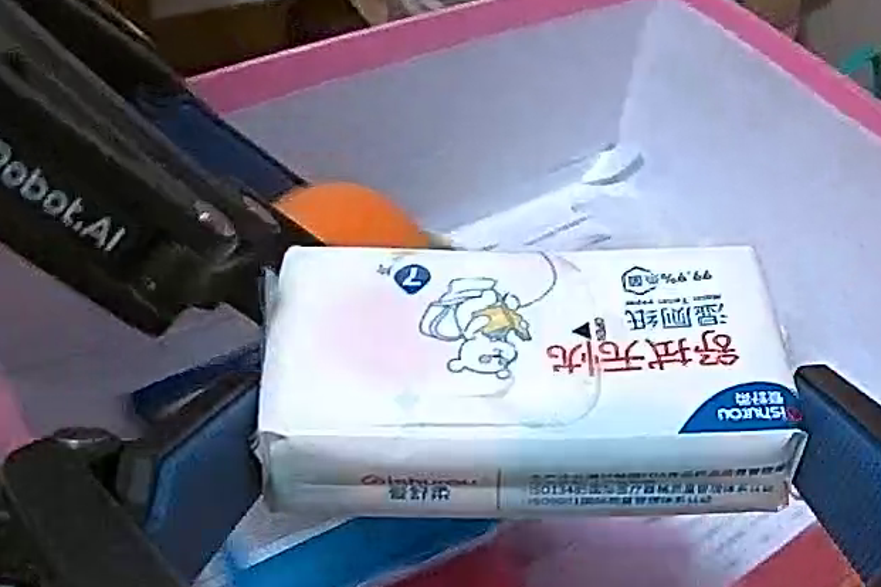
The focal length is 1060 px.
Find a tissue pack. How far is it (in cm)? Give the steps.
Position in the image: (427, 380)
Endpoints: (261, 383), (792, 381)
Apparent size = √((792 - 261)² + (383 - 381)²) = 531 px
Physical size ≈ 6.9 cm
Distance from the camera = focal length · physical size / apparent size = 1060 · 6.9 / 531 = 13.8 cm
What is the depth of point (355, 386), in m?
0.13
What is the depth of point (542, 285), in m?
0.15
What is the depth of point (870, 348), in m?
0.37
